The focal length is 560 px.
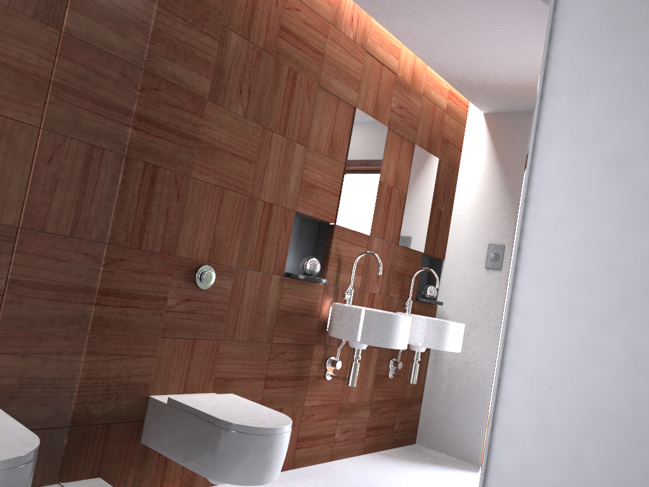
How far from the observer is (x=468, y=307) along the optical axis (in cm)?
110

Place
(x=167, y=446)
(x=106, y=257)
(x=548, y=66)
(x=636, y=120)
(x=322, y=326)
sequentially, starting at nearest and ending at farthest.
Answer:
(x=636, y=120) < (x=548, y=66) < (x=322, y=326) < (x=167, y=446) < (x=106, y=257)

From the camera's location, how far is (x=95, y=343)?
1902 mm

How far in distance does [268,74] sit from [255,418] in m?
0.93

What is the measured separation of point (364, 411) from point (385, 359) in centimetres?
12

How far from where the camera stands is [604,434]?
3.06 ft

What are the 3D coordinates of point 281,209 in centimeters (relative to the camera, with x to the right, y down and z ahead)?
(-11, -9, 146)

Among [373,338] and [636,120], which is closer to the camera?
[636,120]

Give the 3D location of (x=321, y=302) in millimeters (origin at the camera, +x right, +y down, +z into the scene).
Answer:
(-8, 138, 1327)

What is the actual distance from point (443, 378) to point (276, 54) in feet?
3.28

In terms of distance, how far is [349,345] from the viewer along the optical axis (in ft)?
4.12

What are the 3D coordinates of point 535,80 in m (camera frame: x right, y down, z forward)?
(0.41, -0.32, 1.09)

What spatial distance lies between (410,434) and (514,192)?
520mm

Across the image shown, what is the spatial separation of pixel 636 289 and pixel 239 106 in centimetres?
114

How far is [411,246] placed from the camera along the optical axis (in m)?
1.20

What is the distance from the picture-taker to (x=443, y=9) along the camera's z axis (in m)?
1.25

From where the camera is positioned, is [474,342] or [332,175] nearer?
[474,342]

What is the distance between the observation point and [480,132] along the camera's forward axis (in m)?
1.14

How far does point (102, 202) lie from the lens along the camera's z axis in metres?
1.94

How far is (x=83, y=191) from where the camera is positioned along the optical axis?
188 centimetres

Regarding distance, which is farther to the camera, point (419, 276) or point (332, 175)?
point (332, 175)

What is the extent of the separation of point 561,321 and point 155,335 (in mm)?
1175

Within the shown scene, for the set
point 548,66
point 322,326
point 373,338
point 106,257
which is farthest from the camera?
point 106,257
